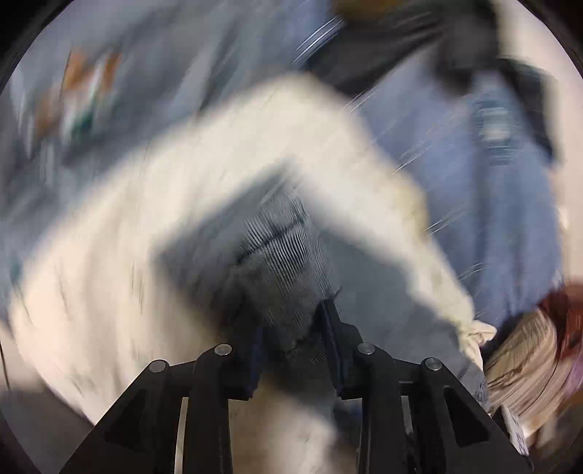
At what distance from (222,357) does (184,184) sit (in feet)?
0.38

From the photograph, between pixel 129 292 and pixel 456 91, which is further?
pixel 456 91

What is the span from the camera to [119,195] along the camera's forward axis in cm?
10.4

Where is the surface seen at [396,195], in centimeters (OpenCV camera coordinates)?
(18.0, -8.9, 35.7)

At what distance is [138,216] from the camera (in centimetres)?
10.9

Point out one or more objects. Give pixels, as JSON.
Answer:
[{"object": "dark jacket", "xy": [400, 48]}]

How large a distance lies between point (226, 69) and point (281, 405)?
1.124 ft

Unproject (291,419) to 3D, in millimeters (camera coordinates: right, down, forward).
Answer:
(-1, 114, 118)

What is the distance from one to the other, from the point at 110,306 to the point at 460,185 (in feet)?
1.69

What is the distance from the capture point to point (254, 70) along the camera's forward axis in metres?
0.23

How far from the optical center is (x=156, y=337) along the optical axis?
0.10 metres

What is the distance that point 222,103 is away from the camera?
0.667ft

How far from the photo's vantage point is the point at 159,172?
0.13m

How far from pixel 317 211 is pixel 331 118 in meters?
0.18

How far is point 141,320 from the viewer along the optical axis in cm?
9.3

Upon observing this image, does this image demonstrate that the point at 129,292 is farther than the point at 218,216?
No

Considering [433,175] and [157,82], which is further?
[433,175]

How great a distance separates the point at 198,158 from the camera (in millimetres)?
153
